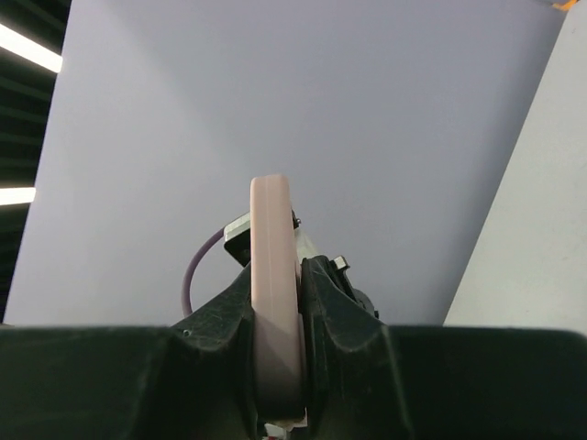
Checking: how far is the spot at 324,83 from my camera right now? -> Around 73.9 centimeters.
How far back from the lens is the spot at 467,236? -> Around 79.1 centimeters.
What's the range from the camera to the spot at 457,283? -> Around 80.4 centimeters.
The spot at 89,405 from the spot at 457,283, distance? -> Around 87.6 centimeters.
Find out if the spot at 89,405 is farther than 1.3 centimeters from the camera -> Yes.
is the camera less than 200 centimeters away from the spot at 489,69 -> Yes.
Find the depth of the spot at 88,409. -> Around 2.9 centimeters.
